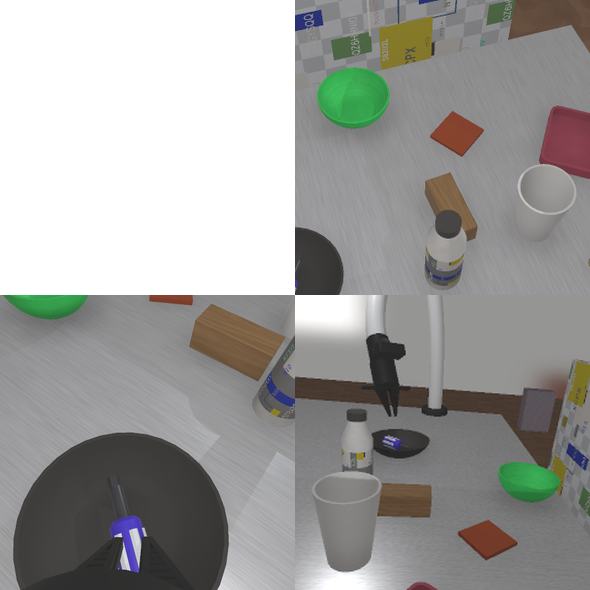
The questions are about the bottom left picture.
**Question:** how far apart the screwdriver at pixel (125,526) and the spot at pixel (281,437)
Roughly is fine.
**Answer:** 178 millimeters.

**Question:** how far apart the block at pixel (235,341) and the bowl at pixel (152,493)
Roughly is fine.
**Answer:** 181 millimeters.

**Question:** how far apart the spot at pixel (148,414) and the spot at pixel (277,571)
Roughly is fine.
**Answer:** 173 millimeters.

